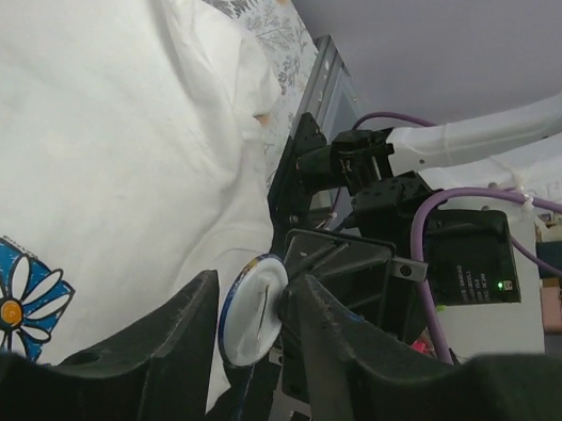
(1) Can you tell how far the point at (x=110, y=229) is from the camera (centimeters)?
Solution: approximately 34.0 centimeters
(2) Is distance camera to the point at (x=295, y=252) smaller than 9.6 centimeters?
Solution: no
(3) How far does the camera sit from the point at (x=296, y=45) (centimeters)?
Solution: approximately 66.7 centimeters
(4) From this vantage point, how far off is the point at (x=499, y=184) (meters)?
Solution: approximately 0.351 meters
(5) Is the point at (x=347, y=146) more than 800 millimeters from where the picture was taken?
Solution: no
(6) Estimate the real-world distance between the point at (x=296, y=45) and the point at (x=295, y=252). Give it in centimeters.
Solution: approximately 53.7 centimeters
